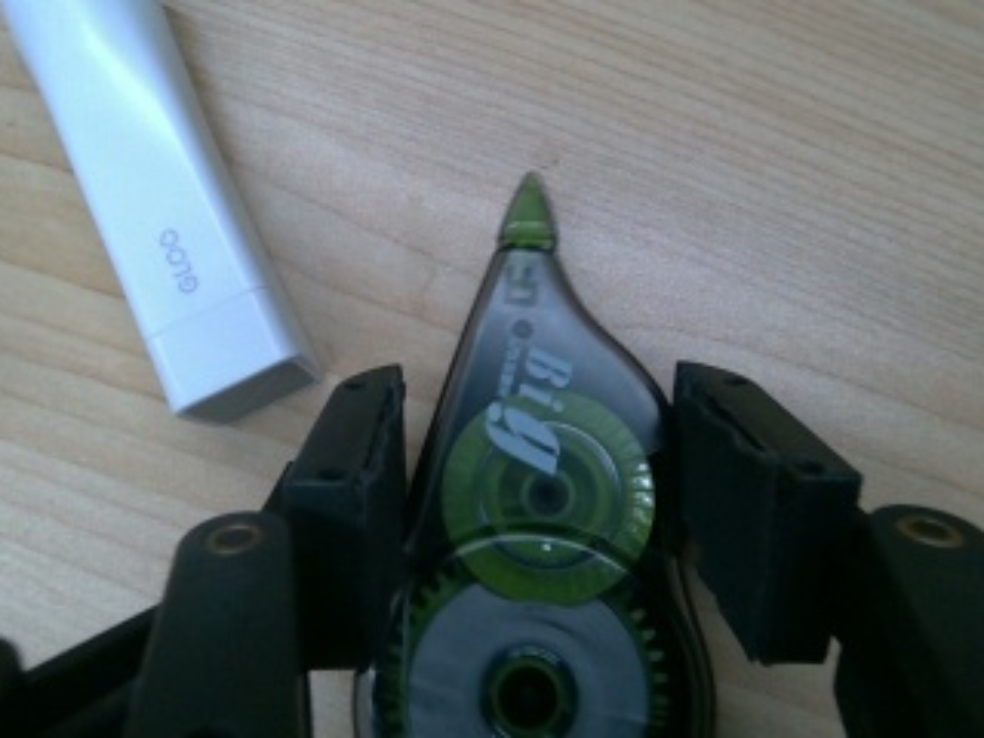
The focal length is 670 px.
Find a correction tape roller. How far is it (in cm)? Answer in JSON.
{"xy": [539, 508], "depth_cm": 8.3}
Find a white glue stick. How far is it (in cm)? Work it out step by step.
Position in the image: (146, 201)
Edges: (93, 220), (223, 164)
Size in pixels = √((223 − 93)² + (220 − 164)²) = 142 px
Physical size ≈ 2.1 cm
Depth = focal length × physical size / size in pixels = 670 × 2.1 / 142 = 9.9 cm
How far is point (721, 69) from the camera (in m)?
0.127
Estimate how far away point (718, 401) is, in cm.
8.2
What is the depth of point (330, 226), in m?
0.120
